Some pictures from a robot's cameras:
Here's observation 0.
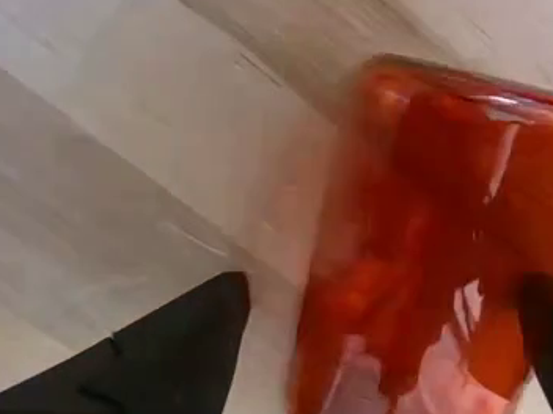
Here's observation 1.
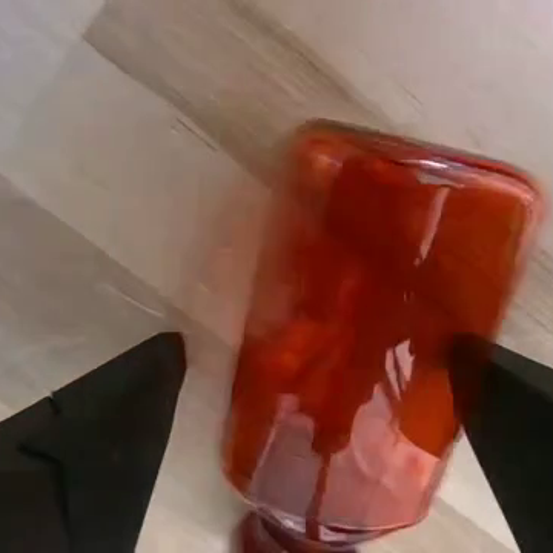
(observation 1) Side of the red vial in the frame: right.
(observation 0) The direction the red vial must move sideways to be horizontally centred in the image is left.
